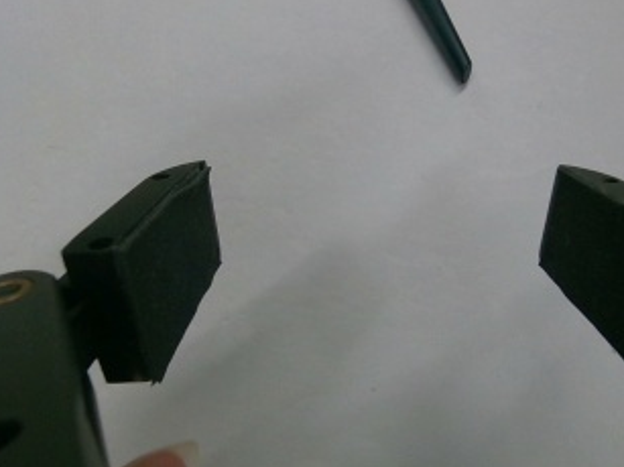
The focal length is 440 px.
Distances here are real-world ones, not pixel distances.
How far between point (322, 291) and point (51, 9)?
157mm

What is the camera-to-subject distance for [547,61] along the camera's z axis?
16.7 cm

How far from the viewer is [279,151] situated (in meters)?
0.155

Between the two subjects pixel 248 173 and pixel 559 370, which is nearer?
pixel 559 370

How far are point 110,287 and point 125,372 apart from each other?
0.016 m

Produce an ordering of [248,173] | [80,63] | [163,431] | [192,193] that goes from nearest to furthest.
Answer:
[192,193]
[163,431]
[248,173]
[80,63]

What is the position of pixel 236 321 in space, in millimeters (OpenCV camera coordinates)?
(-22, 26, 133)

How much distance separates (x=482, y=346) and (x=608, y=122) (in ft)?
0.334

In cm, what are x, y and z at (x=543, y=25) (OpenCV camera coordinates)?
(9.7, -8.7, 17.5)

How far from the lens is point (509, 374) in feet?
0.407

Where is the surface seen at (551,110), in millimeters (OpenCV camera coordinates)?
(91, -47, 158)

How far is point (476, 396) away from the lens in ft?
0.400

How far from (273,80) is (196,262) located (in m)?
0.095

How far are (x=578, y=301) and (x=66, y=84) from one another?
180 millimetres

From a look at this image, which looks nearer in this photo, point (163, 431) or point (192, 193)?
point (192, 193)

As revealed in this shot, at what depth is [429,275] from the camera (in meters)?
0.136

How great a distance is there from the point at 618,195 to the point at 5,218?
170 mm

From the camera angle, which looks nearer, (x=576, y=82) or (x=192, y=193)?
(x=192, y=193)

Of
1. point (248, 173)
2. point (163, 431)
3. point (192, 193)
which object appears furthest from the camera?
point (248, 173)

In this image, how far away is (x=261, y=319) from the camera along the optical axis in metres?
0.133

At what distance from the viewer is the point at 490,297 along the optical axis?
5.22 inches

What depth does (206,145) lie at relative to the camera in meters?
0.157

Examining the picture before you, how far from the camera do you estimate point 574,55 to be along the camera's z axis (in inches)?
6.62
